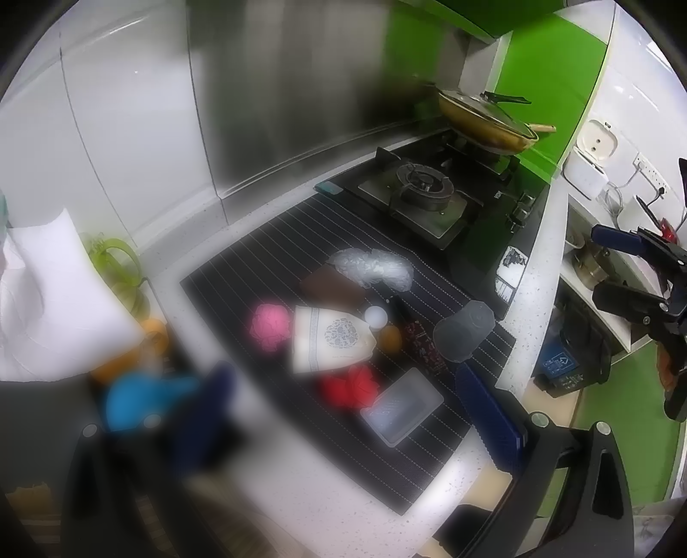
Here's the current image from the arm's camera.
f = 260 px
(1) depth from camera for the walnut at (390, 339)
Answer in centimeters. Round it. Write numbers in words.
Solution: Thirty-two centimetres
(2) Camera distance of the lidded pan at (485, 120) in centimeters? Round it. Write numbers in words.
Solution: Forty-seven centimetres
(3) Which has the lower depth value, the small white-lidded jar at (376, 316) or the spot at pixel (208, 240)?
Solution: The small white-lidded jar at (376, 316)
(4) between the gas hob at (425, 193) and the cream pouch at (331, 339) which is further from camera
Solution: The gas hob
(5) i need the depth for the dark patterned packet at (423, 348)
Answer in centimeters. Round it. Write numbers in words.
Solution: Thirty-one centimetres
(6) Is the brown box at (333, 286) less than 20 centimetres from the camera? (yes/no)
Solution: No
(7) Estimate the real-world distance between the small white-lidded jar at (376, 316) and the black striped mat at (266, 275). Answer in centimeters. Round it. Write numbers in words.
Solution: Seventeen centimetres
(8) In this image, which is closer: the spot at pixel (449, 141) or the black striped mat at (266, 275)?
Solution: The black striped mat at (266, 275)
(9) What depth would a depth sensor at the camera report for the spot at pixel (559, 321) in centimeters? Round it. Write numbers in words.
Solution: Ninety-four centimetres
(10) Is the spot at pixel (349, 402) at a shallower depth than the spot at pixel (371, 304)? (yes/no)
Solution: Yes
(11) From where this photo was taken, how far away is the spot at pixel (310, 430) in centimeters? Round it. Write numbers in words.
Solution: Twenty-six centimetres
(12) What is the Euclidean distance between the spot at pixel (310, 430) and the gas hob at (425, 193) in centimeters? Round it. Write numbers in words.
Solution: Forty-two centimetres
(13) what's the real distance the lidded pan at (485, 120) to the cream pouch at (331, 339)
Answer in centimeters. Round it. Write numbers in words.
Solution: Sixty-one centimetres
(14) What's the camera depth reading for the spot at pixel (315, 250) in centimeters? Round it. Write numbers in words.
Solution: Forty centimetres
